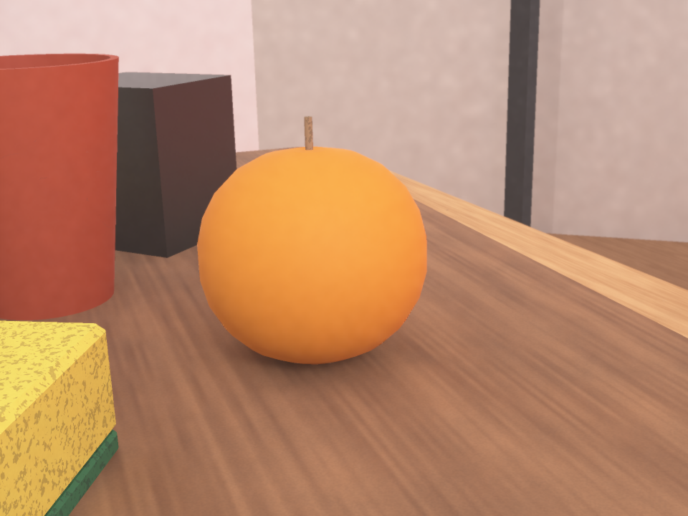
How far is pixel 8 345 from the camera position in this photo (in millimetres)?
211

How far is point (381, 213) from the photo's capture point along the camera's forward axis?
25.6cm

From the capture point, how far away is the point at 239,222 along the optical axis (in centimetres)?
25.5

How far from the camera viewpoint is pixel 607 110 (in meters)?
2.722

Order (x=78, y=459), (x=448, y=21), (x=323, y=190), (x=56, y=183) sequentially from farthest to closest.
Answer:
(x=448, y=21) → (x=56, y=183) → (x=323, y=190) → (x=78, y=459)

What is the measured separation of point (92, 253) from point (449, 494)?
0.180m

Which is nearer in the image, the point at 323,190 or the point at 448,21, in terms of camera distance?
the point at 323,190

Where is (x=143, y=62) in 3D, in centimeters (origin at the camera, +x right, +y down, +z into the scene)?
(-18.5, -18.0, 80.9)

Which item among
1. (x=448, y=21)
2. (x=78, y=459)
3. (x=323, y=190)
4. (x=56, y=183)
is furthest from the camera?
(x=448, y=21)

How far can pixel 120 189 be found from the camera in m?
0.401

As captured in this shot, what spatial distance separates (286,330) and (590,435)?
89 millimetres

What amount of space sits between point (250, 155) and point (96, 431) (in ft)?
1.436

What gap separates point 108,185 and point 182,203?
74 mm

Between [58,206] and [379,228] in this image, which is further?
[58,206]

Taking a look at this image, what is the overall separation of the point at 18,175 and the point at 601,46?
260.7 centimetres

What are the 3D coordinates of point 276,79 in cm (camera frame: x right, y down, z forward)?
(-23.3, -62.1, 304.4)

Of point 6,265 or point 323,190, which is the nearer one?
point 323,190

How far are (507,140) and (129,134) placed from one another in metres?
2.260

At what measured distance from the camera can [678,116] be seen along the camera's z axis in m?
2.661

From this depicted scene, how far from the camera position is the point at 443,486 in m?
0.213

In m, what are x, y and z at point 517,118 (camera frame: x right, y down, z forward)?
(0.492, -0.397, 2.495)

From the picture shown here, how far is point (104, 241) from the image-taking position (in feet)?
1.103

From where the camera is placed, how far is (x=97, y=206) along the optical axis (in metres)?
0.328
